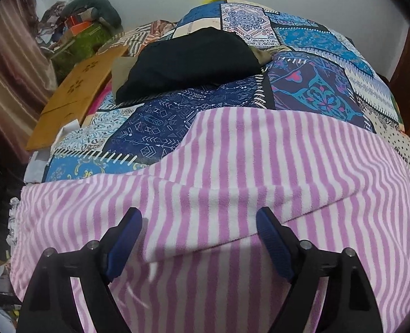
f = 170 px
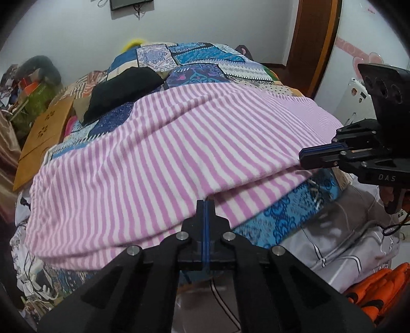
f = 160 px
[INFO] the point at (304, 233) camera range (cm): 17
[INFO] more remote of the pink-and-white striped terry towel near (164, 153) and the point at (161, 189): pink-and-white striped terry towel near (164, 153)
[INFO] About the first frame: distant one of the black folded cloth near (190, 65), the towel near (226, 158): black folded cloth
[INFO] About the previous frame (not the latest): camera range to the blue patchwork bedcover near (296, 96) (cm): 19
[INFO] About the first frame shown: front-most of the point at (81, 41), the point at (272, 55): point at (272, 55)
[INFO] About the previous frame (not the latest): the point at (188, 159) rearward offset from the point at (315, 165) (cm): 3
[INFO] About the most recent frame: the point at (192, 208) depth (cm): 15
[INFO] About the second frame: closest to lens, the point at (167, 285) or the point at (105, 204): point at (167, 285)
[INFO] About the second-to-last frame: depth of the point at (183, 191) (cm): 13
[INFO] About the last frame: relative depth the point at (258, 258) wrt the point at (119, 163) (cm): -14
